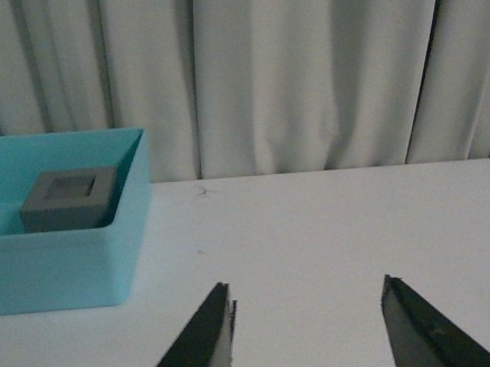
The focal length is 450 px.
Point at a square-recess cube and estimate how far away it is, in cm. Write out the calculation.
Location: (74, 199)
Endpoints: (23, 203), (113, 196)
Apparent size = √((113 − 23)² + (203 − 196)²) = 90 px
True size ≈ 9.4 cm
Distance = focal length × true size ÷ apparent size = 450 × 9.4 ÷ 90 = 47.0 cm
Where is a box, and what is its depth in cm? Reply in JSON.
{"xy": [51, 274], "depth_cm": 42.8}
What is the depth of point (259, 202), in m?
0.629
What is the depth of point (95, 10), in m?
0.551
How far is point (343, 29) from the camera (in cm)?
59.1
